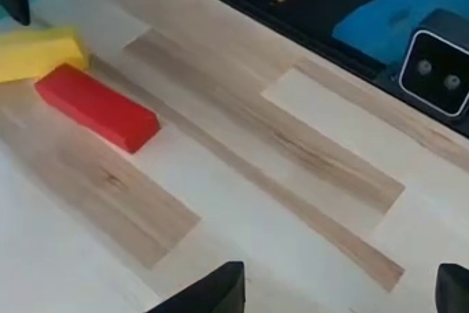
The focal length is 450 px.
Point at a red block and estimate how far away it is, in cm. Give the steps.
Location: (102, 110)
Opposite edges: (85, 126), (108, 86)
Size in the image = √((108 - 85)² + (126 - 86)²) = 46 px
True size ≈ 2.7 cm
Distance from the camera = focal length × true size / size in the image = 450 × 2.7 / 46 = 26.4 cm
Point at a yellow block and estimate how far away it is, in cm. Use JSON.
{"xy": [14, 55], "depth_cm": 27.3}
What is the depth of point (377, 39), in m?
0.69
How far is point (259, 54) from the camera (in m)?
0.31
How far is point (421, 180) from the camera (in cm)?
25.5
